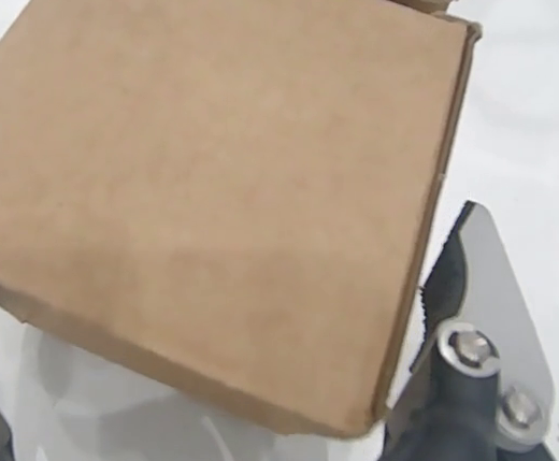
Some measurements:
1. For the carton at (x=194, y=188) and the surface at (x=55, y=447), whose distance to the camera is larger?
The surface at (x=55, y=447)
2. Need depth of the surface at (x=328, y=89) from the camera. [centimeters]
9.8 cm
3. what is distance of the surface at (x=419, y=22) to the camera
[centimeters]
10.8 cm
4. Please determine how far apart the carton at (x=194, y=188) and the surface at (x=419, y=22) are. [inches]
2.4 in
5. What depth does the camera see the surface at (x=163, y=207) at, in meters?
0.088 m
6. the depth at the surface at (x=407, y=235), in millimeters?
91 mm
